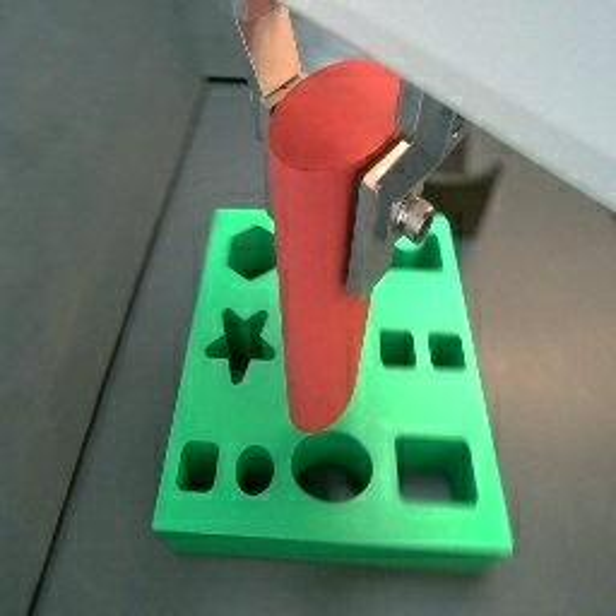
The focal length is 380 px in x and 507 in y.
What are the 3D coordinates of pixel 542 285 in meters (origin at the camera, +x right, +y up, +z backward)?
(0.255, 0.020, -0.394)

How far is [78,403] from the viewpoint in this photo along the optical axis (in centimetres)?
32.4

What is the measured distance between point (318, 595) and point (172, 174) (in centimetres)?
40.4

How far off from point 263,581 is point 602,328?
14.37 inches

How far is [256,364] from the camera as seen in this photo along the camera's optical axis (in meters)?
0.300

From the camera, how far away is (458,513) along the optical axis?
24.6cm

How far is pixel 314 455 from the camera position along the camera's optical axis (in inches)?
11.55

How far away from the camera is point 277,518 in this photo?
0.246m

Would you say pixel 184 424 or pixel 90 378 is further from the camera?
pixel 90 378

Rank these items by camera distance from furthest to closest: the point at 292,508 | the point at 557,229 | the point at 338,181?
the point at 557,229 > the point at 292,508 > the point at 338,181

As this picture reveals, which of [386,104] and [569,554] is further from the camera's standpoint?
[569,554]

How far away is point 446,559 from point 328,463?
3.87 inches

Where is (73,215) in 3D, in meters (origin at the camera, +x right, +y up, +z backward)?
(-0.221, 0.070, -0.363)

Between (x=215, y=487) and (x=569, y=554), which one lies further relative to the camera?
(x=569, y=554)

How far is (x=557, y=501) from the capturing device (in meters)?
0.295

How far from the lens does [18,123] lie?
13.42 inches

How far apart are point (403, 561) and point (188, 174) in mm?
411

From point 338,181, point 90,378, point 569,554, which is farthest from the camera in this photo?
point 90,378

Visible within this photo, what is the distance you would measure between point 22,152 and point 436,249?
1.276 ft

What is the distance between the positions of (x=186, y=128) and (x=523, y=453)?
504 mm

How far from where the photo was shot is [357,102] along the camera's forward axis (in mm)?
127

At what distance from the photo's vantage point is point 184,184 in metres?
0.481

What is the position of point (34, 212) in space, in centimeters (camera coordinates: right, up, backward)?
(-23.8, 6.6, -33.4)
